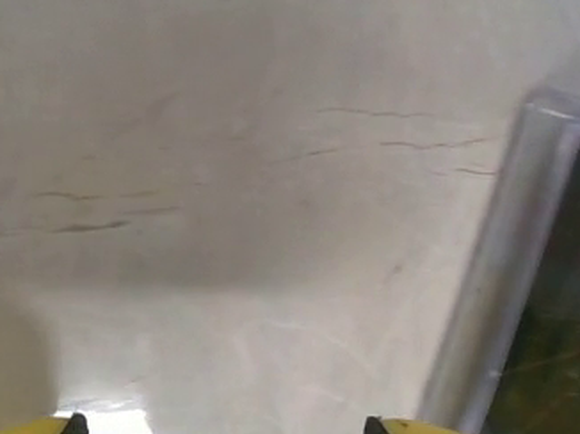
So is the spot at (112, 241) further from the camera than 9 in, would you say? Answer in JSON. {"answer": false}
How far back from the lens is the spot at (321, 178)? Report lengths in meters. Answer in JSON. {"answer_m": 0.112}
